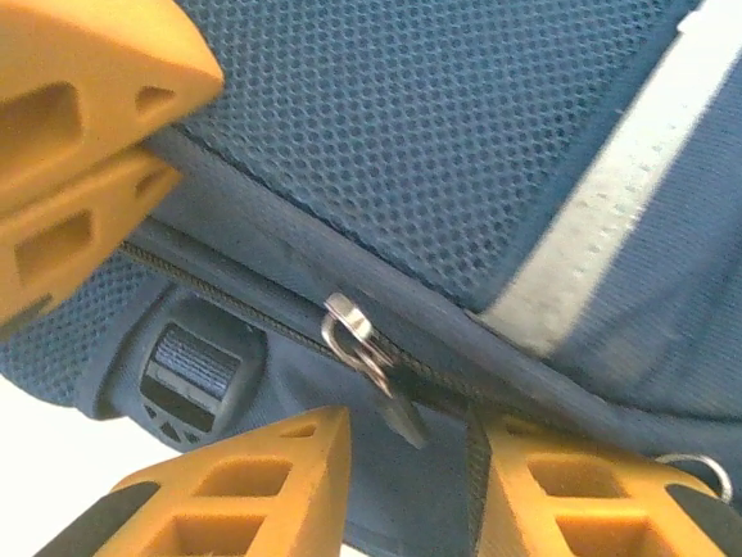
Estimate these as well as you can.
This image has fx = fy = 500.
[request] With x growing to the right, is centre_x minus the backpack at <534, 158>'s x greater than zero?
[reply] no
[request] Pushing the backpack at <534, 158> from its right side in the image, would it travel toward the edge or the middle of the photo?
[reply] the middle
